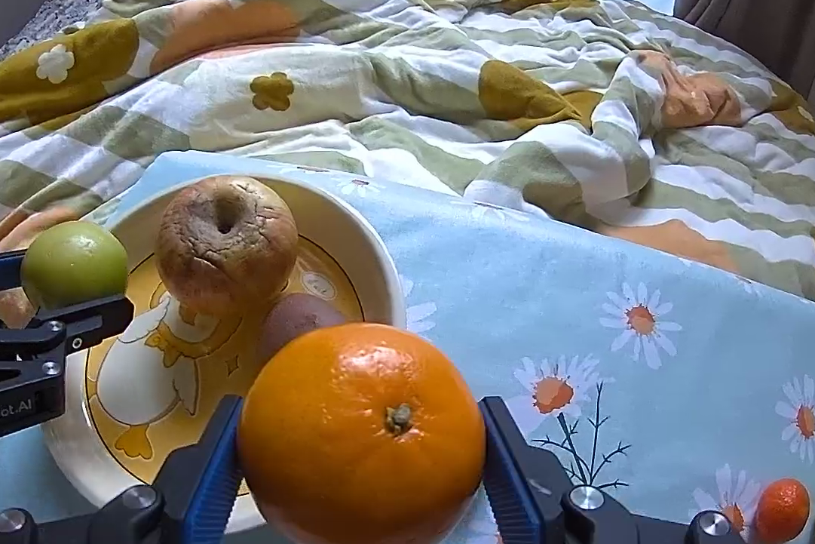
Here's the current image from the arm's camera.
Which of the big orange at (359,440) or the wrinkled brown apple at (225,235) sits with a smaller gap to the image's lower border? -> the big orange
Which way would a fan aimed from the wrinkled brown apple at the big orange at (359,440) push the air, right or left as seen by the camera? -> right
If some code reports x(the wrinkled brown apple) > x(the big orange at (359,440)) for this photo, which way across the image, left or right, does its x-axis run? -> left
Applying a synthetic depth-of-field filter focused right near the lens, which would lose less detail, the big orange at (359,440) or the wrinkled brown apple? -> the big orange
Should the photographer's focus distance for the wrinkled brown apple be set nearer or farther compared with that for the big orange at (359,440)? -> farther
